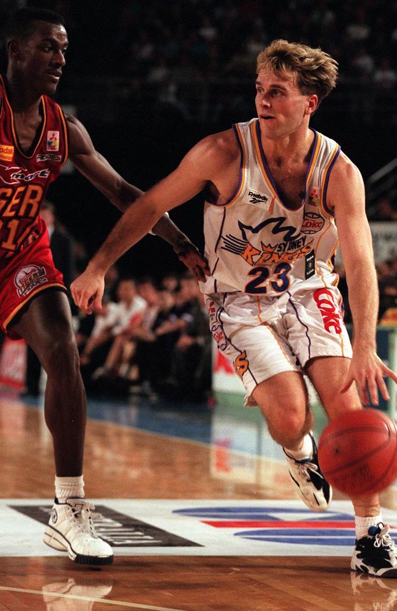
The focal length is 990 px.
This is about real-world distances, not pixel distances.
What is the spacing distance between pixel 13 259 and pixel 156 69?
41.2 feet

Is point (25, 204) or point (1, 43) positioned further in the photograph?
point (1, 43)

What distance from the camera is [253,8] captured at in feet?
57.3

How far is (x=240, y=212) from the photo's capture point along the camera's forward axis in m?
4.12

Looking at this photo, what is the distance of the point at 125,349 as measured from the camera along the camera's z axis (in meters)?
13.6

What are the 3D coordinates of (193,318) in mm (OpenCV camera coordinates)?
(-57, 163, 12211)

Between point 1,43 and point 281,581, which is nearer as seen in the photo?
point 281,581

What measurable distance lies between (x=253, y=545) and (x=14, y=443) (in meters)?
4.02

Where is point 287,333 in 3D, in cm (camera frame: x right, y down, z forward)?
(39, 12, 430)

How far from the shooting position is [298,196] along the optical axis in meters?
4.11

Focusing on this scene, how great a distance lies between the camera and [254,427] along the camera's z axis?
9.73 metres

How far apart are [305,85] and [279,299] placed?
92 centimetres

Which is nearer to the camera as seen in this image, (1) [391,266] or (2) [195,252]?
(2) [195,252]

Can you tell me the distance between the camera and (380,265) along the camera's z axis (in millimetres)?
12320

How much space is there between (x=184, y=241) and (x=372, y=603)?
5.88ft

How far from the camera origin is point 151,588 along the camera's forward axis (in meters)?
3.52

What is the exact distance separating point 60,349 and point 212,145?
1034 mm

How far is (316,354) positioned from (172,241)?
85 centimetres

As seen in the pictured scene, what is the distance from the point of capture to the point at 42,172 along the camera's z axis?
421 cm

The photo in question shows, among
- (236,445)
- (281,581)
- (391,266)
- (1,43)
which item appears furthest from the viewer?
(1,43)

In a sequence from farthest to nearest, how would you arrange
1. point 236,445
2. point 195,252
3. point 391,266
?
point 391,266 → point 236,445 → point 195,252

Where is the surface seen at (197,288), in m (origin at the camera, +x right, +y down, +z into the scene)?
(-0.01, -0.21, 12.38)

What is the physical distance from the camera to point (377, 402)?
355cm
